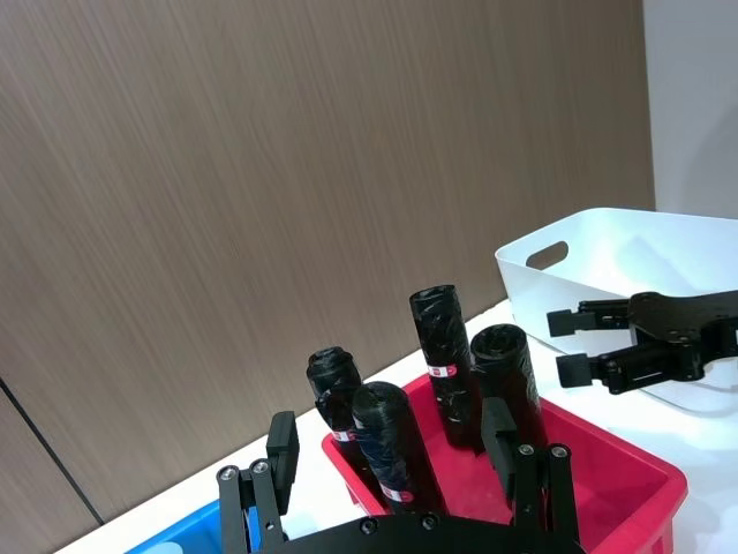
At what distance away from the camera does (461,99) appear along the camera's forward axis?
62.5 centimetres

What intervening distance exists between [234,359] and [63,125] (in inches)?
11.91

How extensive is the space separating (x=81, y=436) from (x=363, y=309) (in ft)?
1.162

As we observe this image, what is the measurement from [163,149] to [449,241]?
0.390 metres

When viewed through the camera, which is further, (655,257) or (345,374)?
(655,257)

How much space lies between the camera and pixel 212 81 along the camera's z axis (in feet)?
1.585

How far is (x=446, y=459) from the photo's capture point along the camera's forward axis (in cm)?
45.1

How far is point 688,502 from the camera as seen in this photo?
0.346 metres

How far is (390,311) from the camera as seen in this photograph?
63.8cm

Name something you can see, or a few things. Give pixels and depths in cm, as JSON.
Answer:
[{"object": "white box", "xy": [600, 248], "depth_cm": 66.5}]

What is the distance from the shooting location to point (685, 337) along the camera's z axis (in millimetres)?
250

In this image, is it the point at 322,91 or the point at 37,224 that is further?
the point at 322,91

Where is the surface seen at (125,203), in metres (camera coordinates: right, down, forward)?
(-0.255, -0.070, 0.468)

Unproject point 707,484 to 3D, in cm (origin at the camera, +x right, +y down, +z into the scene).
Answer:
(26.5, 16.8, 35.5)

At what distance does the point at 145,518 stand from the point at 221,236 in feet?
1.078

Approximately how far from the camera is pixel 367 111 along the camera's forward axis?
1.860 feet

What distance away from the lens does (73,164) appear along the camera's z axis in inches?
17.38

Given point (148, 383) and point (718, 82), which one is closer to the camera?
point (148, 383)
